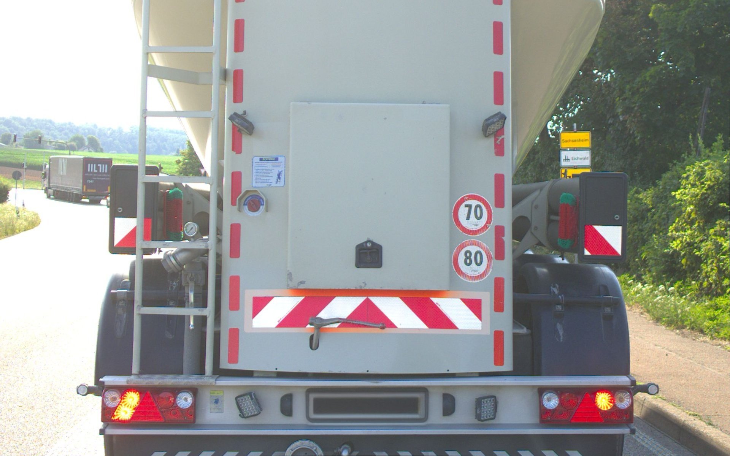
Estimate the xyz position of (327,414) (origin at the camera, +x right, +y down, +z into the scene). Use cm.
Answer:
(-16, 85, 586)

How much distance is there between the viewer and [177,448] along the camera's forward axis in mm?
5821

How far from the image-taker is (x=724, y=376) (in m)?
11.2

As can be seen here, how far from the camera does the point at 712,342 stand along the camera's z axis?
561 inches

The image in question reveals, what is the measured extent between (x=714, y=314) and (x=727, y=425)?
23.9 feet

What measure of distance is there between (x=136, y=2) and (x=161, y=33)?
0.88 ft

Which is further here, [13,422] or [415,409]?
[13,422]

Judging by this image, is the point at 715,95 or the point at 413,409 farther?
the point at 715,95

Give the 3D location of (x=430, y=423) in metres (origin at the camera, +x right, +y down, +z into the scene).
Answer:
(0.31, 0.90, 5.91)

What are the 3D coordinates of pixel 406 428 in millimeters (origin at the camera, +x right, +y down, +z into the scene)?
(203, 936, 5984)

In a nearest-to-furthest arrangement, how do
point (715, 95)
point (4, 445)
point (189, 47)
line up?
point (189, 47)
point (4, 445)
point (715, 95)

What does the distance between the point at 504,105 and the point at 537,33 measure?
0.44m

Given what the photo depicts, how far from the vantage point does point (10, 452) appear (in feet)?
26.1

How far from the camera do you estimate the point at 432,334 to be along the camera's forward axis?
583 centimetres

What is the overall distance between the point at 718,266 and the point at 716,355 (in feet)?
16.8

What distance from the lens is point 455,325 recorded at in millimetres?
5879

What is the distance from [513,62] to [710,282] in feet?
42.6

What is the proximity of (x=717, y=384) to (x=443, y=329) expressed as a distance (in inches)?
216

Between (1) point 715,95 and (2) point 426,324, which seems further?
(1) point 715,95

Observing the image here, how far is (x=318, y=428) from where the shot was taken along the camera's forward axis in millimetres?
5867

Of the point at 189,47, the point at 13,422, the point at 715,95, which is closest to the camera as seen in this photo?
the point at 189,47

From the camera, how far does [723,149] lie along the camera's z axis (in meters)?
21.5

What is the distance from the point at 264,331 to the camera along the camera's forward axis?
232 inches
